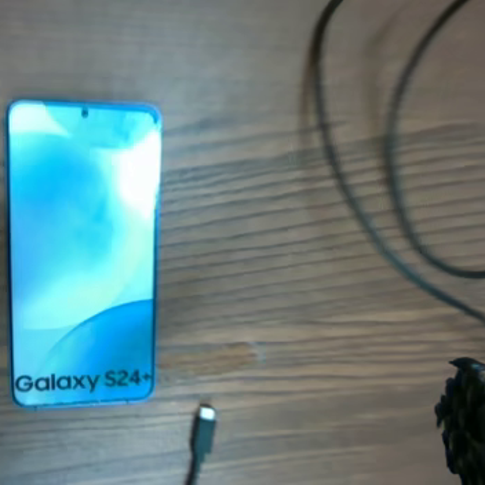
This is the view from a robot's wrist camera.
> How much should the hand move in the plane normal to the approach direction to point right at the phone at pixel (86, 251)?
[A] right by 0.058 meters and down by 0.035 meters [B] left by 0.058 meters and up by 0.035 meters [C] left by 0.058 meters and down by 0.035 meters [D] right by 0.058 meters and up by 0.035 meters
C
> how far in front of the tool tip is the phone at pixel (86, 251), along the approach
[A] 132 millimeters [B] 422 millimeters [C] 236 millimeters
A
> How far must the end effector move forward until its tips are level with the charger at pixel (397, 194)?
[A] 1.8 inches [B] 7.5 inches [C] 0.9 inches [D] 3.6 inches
B
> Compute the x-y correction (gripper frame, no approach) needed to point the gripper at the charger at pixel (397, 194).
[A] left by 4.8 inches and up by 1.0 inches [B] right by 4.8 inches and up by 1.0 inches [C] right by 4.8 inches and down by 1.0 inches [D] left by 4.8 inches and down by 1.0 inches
C
